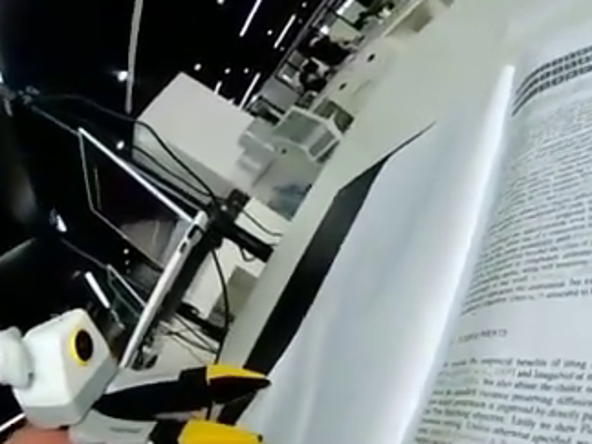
Along the viewing direction, how far away is the spot at pixel 226,79? Reply in plain English.
5.241 m.

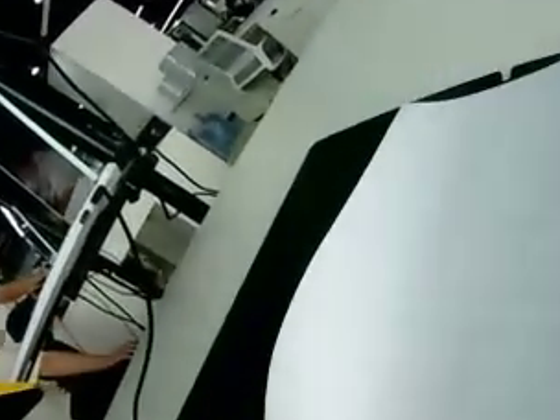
Along the viewing direction, how far away is the spot at pixel 299,303? Reply in plain English.
0.210 m.

